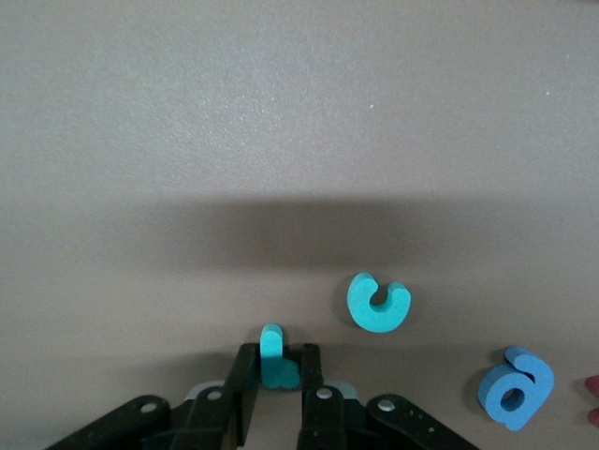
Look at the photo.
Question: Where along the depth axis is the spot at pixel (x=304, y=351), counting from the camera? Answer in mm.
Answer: Its depth is about 152 mm.

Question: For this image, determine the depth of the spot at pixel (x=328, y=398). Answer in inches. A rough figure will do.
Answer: The camera is 5 in from the spot at pixel (x=328, y=398).

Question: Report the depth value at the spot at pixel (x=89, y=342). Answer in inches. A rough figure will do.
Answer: The spot at pixel (x=89, y=342) sits about 6 in away.

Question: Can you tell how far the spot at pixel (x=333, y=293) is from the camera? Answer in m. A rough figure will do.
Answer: The depth is 0.15 m.

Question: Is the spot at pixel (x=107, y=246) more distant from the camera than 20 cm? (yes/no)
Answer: No.

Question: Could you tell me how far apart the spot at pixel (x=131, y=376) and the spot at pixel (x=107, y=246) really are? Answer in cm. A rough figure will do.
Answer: Somewhere around 6 cm.

